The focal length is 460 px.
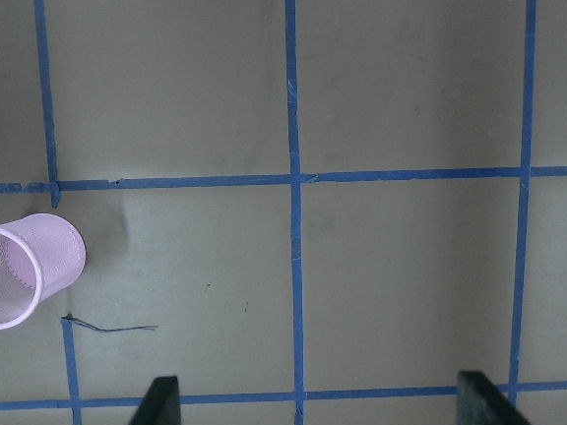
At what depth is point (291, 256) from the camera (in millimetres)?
482

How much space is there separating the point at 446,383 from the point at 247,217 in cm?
28.6

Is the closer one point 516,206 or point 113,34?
point 113,34

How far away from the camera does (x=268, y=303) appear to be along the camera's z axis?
1.603 feet

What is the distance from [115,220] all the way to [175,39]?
0.630 feet

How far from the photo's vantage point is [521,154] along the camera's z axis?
0.47m

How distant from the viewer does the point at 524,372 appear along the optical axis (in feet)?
1.66

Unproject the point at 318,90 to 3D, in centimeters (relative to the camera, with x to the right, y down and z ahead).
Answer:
(3.5, -12.3, 46.1)

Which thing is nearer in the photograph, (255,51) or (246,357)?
(255,51)

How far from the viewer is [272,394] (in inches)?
19.77

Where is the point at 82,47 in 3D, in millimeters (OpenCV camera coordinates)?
(-198, -162, 450)

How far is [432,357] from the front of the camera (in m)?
0.50

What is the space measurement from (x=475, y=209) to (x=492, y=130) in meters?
0.08

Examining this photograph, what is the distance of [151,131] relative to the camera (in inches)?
18.20

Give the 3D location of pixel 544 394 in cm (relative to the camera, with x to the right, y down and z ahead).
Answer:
(29.3, 20.5, 50.9)

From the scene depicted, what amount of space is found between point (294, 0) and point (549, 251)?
0.37 meters

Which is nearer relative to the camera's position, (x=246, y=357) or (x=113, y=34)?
(x=113, y=34)

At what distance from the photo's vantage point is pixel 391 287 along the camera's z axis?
0.49m

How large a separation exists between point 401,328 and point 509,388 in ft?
0.47

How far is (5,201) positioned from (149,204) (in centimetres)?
14.7

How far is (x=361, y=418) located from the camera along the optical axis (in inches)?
20.01
